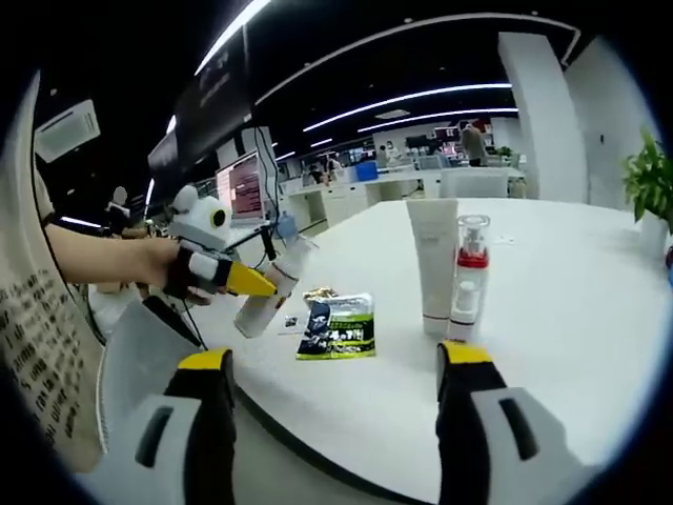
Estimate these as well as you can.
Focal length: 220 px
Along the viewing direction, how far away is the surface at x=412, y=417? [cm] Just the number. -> 17.2
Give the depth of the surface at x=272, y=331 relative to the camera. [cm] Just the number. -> 37.1
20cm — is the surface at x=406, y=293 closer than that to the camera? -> No.
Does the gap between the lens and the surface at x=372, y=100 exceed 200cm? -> Yes.
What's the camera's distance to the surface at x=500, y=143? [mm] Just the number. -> 3751
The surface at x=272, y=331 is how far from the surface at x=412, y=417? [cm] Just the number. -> 27.8
